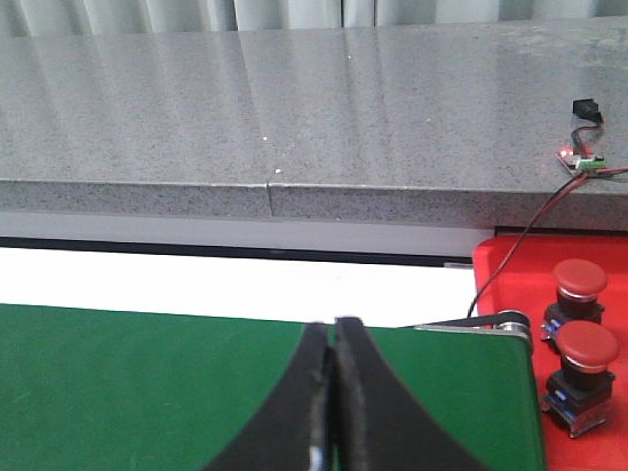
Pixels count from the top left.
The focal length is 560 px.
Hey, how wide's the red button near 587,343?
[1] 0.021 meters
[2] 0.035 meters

[2] 0.035 meters

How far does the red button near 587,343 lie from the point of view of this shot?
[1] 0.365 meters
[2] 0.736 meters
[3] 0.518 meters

[1] 0.365 meters

